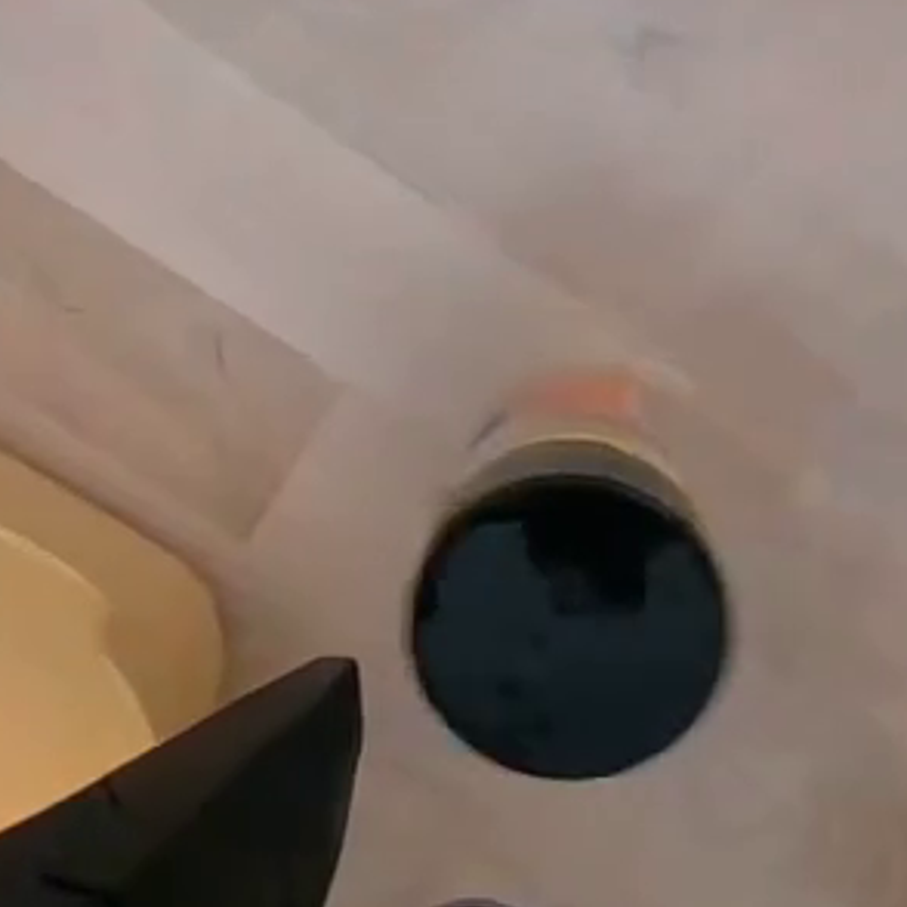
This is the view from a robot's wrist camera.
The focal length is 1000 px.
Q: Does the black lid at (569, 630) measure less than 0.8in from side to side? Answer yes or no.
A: No
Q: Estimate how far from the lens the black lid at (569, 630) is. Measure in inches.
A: About 5.3in
